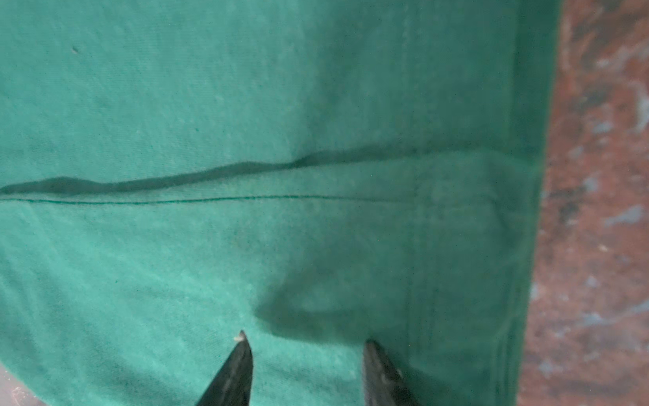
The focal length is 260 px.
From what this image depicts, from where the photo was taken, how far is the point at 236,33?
73mm

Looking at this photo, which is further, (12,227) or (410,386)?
(12,227)

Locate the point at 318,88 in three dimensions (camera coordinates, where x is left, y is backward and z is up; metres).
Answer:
(0.002, -0.073, 0.029)

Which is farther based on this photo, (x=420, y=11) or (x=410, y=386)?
(x=410, y=386)

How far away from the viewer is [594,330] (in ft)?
0.255

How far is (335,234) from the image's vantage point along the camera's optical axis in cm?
8.3

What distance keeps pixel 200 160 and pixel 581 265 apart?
0.368 feet

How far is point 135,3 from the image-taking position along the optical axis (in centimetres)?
7.7

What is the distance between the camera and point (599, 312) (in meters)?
0.076

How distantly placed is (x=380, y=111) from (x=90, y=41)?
99 millimetres

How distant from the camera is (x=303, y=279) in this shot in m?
0.089

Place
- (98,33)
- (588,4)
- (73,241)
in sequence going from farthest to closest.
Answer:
1. (73,241)
2. (98,33)
3. (588,4)

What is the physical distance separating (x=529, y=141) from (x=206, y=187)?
93 mm

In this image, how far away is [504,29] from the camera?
0.064 metres

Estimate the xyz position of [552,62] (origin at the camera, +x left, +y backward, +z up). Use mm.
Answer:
(-51, -65, 30)

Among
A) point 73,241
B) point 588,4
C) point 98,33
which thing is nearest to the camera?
point 588,4

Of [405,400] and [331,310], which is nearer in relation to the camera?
[405,400]

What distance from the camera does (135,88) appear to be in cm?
8.5

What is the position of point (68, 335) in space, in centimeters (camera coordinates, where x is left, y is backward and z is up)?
(13.7, -13.1, -6.6)

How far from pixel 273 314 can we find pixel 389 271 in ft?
0.144

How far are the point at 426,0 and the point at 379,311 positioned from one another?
8.0 cm

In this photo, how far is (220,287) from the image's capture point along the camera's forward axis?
98 mm

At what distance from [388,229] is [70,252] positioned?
140 millimetres
